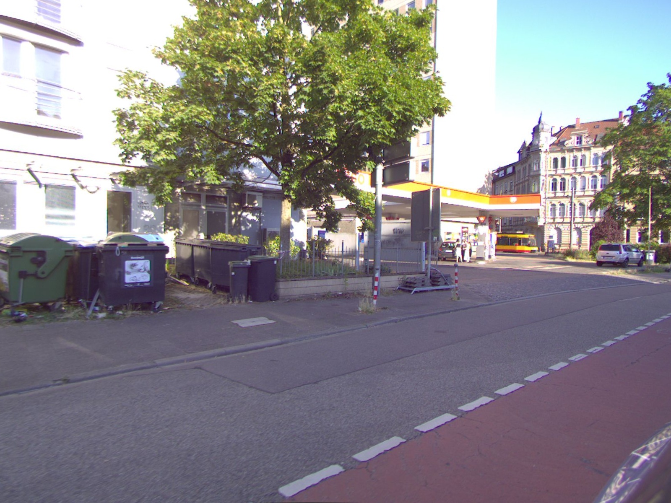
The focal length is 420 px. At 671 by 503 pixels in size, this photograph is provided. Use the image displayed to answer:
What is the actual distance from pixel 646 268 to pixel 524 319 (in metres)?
21.2

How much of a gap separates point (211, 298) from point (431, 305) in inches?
210

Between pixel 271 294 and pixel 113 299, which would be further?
pixel 271 294

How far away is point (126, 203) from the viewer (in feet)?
48.0

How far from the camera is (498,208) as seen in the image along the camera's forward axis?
30292 millimetres

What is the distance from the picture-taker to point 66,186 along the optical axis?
12362mm

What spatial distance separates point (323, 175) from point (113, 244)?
669cm

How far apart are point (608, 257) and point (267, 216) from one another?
2312 centimetres

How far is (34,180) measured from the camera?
11.7m

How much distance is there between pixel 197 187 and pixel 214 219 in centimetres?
135

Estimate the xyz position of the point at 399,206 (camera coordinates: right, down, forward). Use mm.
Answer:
(4558, -3066, 29896)

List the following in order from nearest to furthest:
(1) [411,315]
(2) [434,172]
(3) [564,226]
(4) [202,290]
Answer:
(1) [411,315] < (4) [202,290] < (2) [434,172] < (3) [564,226]

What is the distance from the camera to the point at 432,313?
372 inches

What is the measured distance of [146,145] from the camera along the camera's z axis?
8.62m

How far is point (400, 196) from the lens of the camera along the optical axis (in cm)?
2301

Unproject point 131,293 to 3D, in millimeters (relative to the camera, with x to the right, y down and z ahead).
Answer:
(-3876, 760, 7692)

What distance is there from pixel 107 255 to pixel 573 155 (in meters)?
78.9

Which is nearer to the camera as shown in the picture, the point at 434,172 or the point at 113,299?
the point at 113,299

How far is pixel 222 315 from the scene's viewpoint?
8171mm

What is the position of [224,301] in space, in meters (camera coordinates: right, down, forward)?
(-2.59, 1.11, 9.59)

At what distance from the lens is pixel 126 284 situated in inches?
297

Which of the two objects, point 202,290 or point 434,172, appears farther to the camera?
point 434,172

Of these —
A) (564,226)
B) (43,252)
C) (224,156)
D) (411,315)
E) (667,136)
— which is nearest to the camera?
(43,252)
